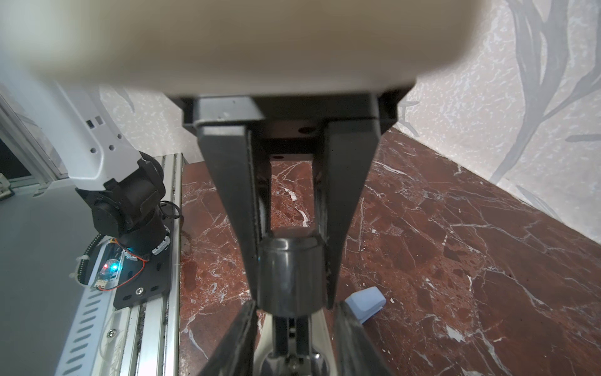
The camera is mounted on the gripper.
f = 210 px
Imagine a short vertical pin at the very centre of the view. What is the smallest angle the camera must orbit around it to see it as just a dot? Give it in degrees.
52

